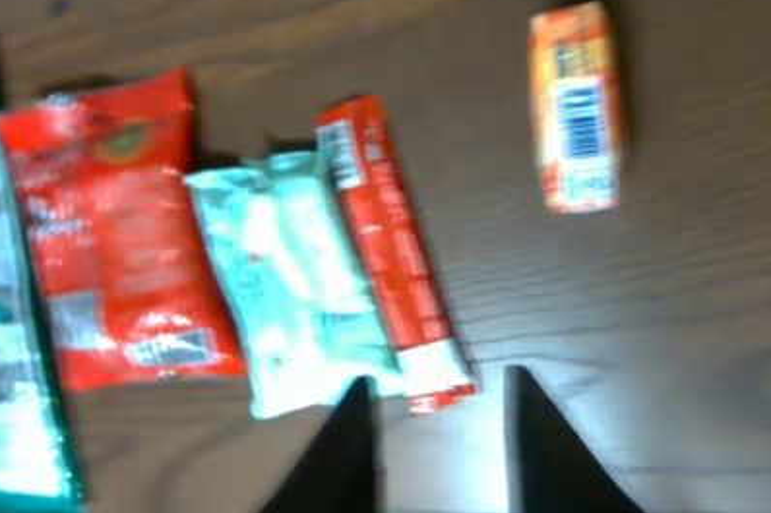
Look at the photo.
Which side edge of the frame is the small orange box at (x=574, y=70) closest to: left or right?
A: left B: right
B
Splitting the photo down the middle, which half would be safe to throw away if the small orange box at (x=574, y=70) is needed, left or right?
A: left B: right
A
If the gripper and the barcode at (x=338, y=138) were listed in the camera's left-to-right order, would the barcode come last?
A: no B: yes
A
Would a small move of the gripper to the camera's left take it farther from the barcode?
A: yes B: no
B
